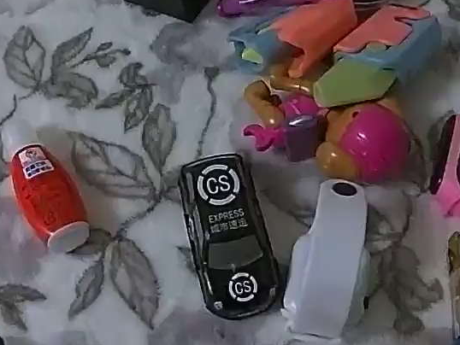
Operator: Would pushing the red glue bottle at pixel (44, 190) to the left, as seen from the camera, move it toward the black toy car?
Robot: no
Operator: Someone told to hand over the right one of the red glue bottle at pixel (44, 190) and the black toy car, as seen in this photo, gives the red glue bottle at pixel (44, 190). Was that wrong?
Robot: yes
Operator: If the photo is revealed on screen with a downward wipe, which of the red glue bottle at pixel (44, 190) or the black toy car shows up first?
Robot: the red glue bottle
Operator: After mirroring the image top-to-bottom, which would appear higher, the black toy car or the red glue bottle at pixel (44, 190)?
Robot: the black toy car
